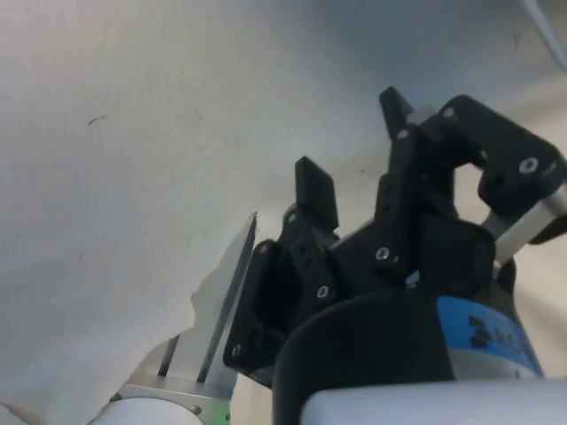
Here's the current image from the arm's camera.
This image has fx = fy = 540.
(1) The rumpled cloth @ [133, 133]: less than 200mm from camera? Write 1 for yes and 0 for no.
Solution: 0
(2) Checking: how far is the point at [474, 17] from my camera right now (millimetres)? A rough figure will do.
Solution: 434mm
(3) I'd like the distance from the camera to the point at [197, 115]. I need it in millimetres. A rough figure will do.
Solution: 438mm
